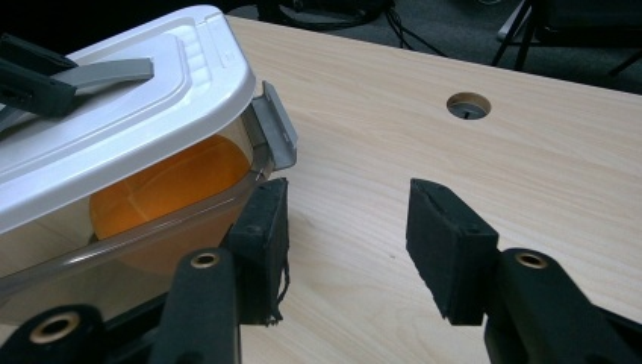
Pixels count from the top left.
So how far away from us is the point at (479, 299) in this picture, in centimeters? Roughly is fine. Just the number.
8

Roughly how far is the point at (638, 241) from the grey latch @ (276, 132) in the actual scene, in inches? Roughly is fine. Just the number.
12

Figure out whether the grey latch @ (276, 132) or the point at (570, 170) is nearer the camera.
grey latch @ (276, 132)

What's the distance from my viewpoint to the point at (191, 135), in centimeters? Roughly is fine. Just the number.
18

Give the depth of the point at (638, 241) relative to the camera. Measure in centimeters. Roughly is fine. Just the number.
27

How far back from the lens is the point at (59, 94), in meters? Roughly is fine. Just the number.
0.19

